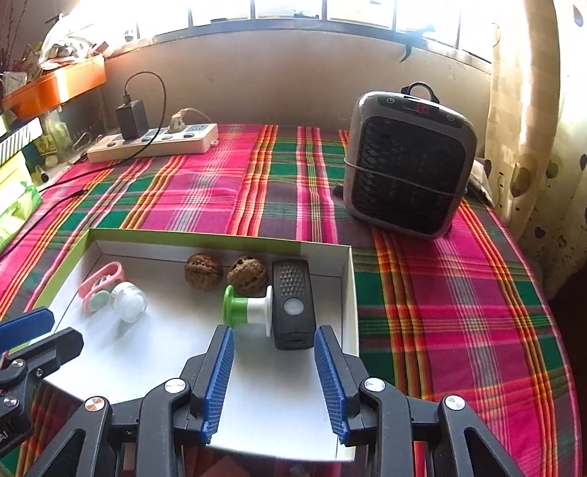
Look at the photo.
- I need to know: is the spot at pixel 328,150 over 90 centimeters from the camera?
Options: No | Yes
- No
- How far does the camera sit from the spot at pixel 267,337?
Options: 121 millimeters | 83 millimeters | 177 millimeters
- 177 millimeters
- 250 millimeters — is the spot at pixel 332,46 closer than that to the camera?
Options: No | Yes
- No
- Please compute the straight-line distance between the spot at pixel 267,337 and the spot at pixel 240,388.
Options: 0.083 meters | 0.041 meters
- 0.041 meters
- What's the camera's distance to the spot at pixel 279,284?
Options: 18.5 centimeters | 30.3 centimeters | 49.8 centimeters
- 18.5 centimeters
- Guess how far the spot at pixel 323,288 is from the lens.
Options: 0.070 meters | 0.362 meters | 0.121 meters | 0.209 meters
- 0.209 meters
